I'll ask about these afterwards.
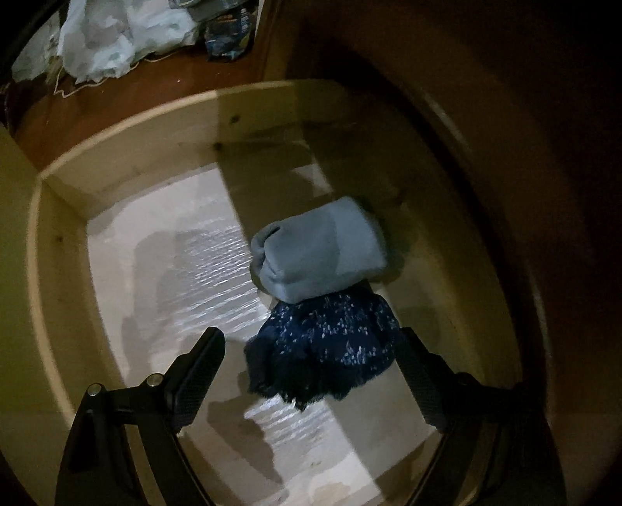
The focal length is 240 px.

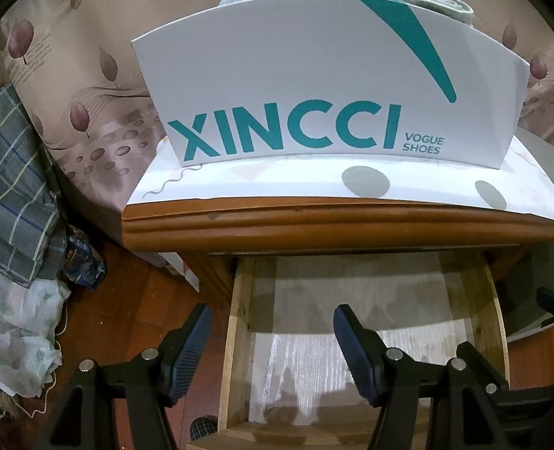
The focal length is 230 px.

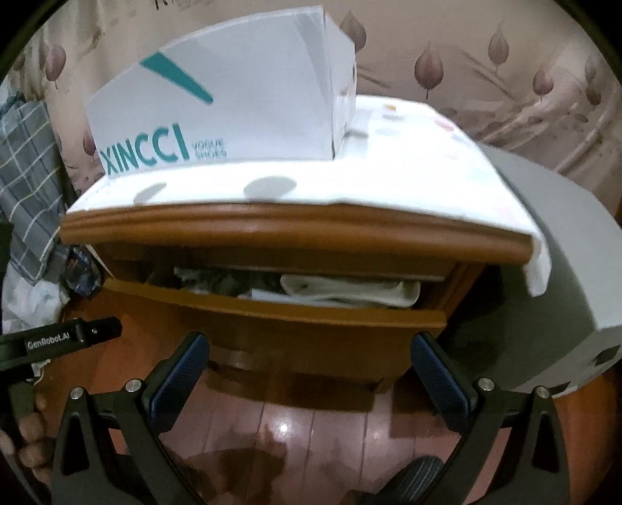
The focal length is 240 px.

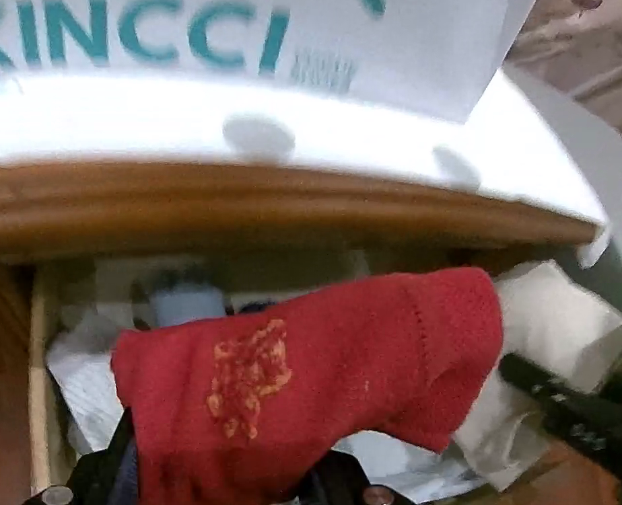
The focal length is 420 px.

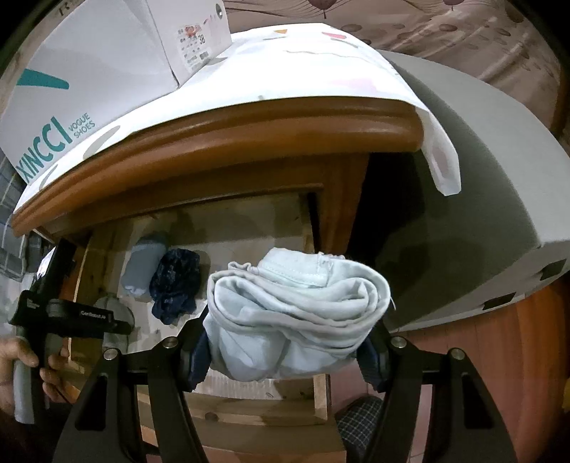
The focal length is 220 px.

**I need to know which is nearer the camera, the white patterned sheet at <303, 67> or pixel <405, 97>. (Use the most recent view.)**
Pixel <405, 97>.

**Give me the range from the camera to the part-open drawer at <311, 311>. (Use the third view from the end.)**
About 18.6 centimetres.

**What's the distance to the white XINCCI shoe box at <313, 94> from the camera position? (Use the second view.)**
About 12.7 centimetres.

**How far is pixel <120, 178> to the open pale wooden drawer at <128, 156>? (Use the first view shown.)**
About 2.2 centimetres.

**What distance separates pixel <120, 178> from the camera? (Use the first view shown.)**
About 12.6 centimetres.

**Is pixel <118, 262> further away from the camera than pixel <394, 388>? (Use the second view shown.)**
Yes.

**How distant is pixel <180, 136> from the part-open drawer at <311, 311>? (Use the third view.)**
About 17.5 centimetres.

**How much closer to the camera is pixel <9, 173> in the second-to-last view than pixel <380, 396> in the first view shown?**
4.2 centimetres.

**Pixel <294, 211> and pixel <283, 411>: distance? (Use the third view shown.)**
About 48.1 centimetres.

